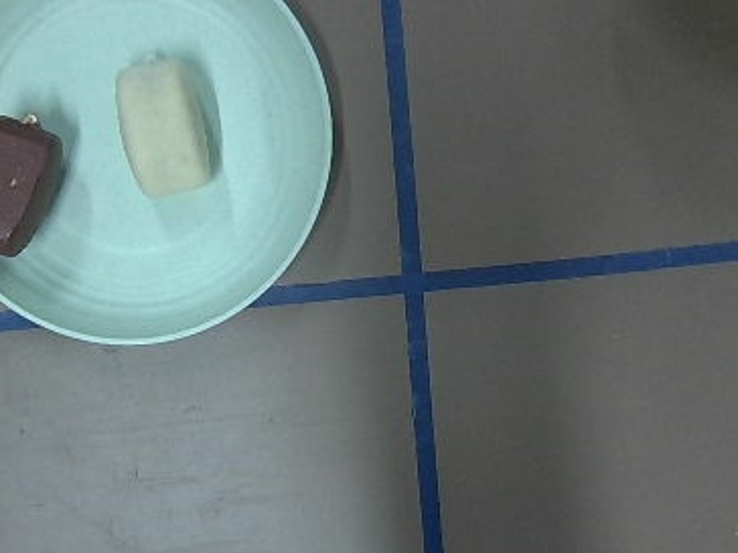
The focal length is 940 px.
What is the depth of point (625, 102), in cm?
47.0
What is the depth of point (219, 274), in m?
0.475
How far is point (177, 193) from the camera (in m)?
0.476
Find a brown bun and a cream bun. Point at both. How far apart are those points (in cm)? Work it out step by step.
Brown bun: pixel (9, 185), depth ≈ 43.5 cm
Cream bun: pixel (167, 130), depth ≈ 43.3 cm
Difference in the image plane ≈ 7.8 cm
Depth difference = 43.5 - 43.3 = 0.2 cm
Total distance = √(difference in the image plane² + depth difference²) = √(7.8² + 0.2²) = 7.8 cm
